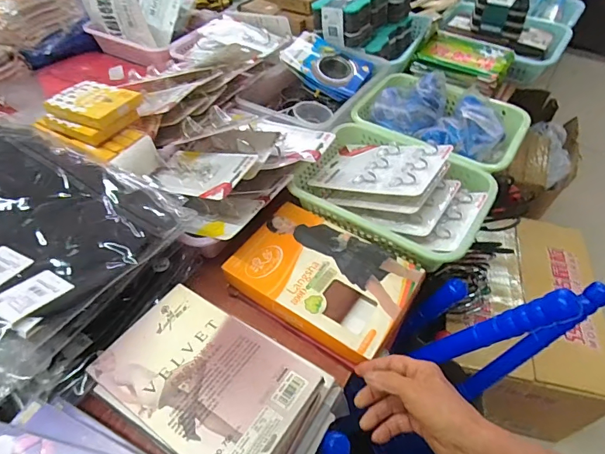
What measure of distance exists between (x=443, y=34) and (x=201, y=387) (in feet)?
3.173

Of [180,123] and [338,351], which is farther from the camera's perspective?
[180,123]

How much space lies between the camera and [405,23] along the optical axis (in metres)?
1.081

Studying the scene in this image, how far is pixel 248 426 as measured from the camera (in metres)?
0.409

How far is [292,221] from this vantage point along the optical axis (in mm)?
666

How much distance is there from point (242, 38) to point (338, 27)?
0.781 ft

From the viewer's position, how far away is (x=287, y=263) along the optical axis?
0.616m

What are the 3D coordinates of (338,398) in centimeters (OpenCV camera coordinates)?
(4.5, 21.5, 50.9)

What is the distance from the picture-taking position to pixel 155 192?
23.33 inches

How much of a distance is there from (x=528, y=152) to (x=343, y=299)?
77.8 cm

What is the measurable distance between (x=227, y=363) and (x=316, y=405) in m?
0.116

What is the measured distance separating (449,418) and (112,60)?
1244mm

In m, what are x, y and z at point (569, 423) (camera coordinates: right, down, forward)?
(0.546, 0.401, 0.830)

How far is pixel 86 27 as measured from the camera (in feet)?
3.725

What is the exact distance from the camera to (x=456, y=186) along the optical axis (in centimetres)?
67.3

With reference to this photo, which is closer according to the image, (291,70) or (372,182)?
(372,182)

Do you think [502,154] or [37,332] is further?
[502,154]

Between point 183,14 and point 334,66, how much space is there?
1.521 ft

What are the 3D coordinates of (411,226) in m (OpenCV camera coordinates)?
(0.168, 0.000, 0.629)

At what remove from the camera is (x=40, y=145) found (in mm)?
614

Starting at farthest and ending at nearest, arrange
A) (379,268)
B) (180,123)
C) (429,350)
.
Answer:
(180,123) → (379,268) → (429,350)

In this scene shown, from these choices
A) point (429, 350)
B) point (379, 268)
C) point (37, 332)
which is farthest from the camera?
point (379, 268)

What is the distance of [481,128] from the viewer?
0.762 m
